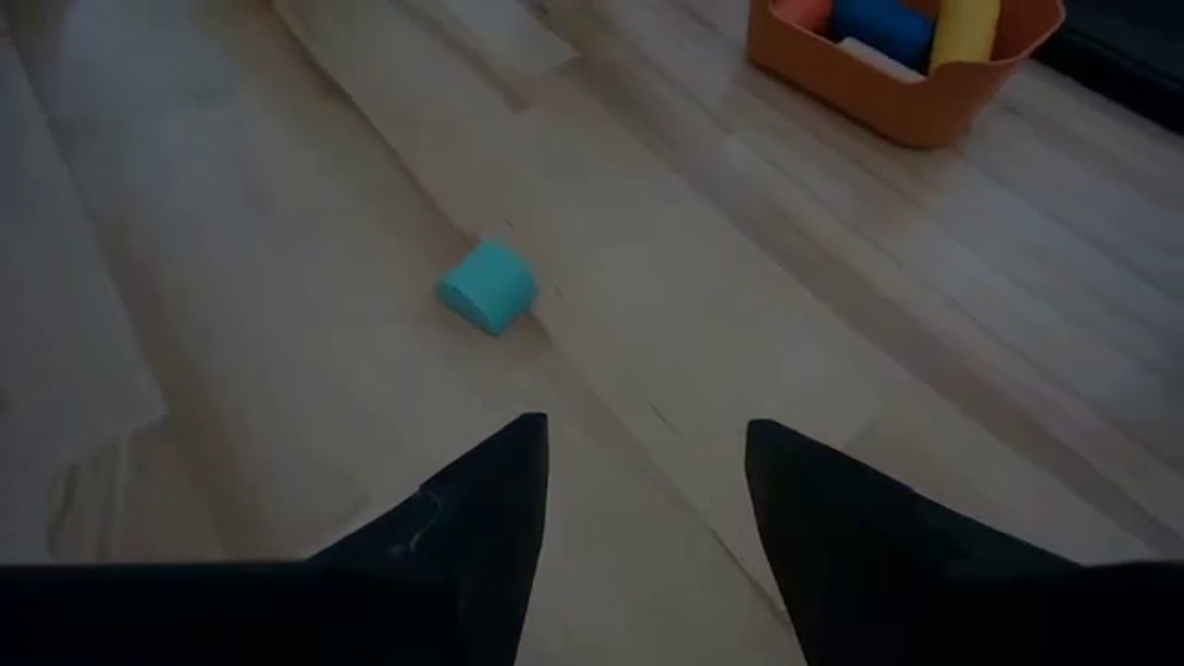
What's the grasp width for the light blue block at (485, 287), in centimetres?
3.5
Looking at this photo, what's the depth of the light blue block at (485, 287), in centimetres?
25.1
